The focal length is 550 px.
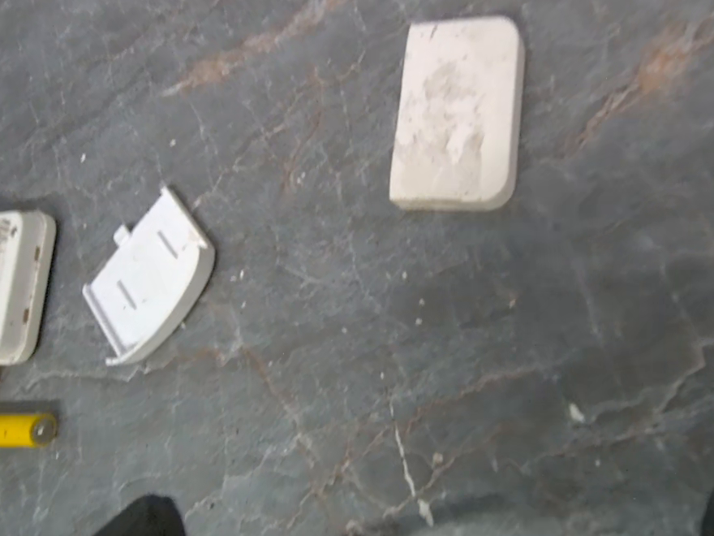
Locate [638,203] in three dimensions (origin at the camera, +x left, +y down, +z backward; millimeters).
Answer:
(-77, -16, -137)

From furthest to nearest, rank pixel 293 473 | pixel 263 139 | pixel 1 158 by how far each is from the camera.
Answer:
1. pixel 1 158
2. pixel 263 139
3. pixel 293 473

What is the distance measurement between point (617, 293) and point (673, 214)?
0.98 inches

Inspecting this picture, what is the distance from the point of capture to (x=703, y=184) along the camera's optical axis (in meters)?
0.130

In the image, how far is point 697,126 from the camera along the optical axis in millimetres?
133

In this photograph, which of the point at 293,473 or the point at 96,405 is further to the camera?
the point at 96,405

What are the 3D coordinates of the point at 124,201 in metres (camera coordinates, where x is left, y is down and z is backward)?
(0.088, -0.026, -0.228)

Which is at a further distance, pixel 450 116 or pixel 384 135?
pixel 384 135

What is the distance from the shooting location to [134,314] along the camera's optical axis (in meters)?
0.213

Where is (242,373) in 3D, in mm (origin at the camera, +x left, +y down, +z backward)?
(36, 31, -190)

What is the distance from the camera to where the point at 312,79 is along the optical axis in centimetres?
19.5

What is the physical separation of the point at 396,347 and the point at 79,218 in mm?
147

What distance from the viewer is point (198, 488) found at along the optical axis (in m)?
0.191

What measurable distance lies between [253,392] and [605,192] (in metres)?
0.123

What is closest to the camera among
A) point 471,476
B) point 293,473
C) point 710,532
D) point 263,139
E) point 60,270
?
point 710,532

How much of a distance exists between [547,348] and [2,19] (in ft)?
0.979

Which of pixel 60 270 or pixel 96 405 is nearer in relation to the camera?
pixel 96 405

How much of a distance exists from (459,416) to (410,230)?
0.174ft

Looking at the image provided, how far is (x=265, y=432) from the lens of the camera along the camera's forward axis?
182 millimetres

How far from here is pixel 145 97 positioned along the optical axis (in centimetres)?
23.3

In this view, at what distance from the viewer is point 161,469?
0.653 ft

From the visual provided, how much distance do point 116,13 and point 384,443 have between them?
0.208 m

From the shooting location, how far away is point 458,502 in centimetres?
15.1
